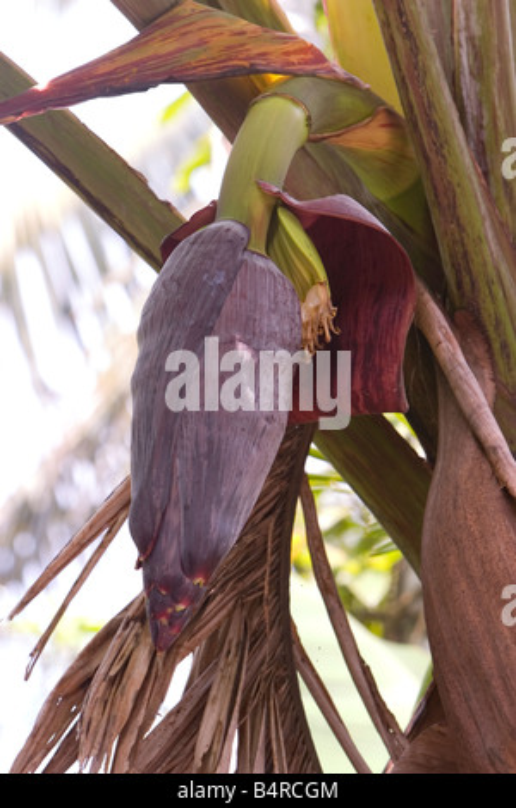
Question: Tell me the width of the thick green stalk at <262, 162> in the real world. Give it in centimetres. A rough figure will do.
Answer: 4cm

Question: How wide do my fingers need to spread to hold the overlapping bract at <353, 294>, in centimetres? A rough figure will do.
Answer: 12cm

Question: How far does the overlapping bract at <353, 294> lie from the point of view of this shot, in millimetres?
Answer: 1038mm

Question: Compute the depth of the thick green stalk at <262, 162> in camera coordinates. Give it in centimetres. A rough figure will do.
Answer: 96cm

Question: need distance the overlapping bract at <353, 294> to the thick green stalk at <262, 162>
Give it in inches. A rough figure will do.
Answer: 5in

